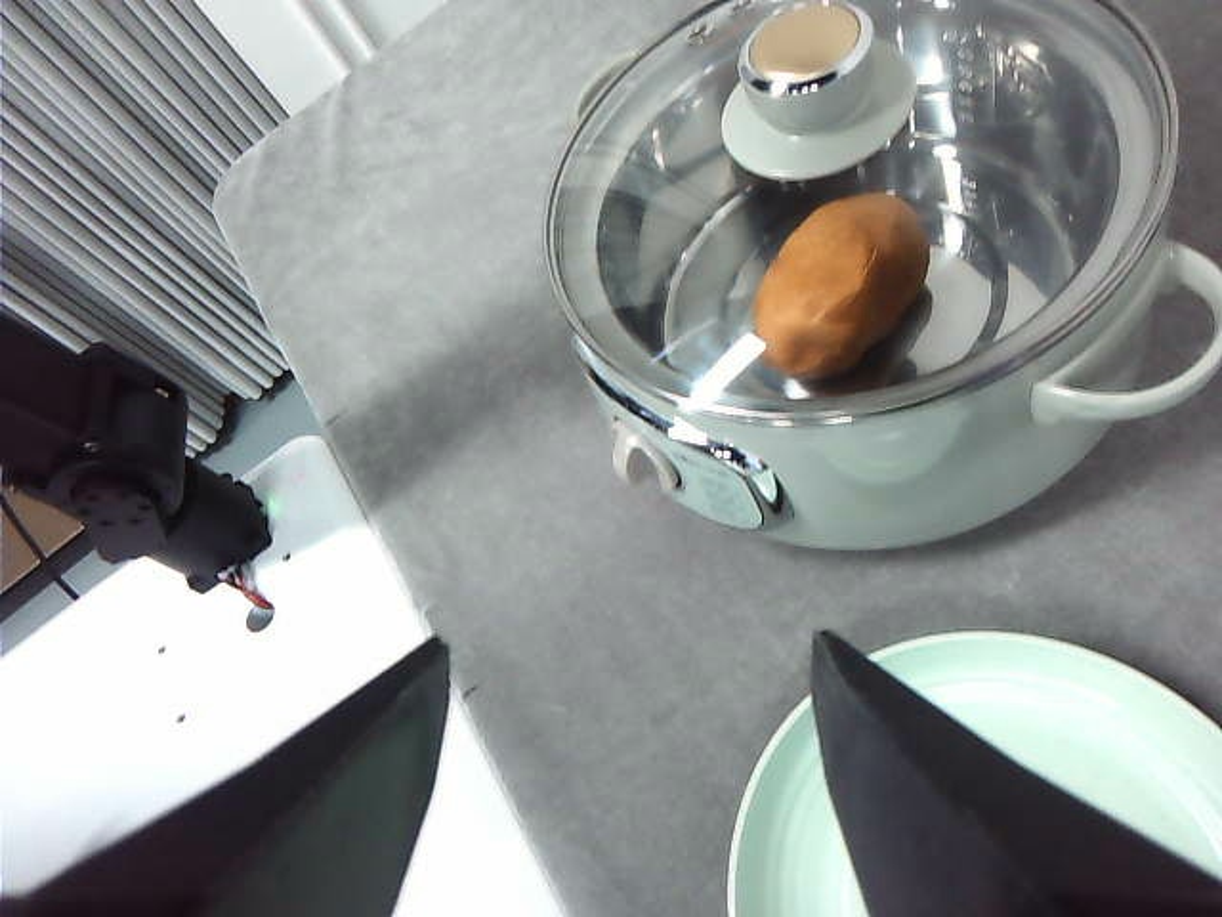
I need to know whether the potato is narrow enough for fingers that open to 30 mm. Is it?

No.

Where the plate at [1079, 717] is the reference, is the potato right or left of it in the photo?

Left.

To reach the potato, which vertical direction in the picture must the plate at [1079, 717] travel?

Up.

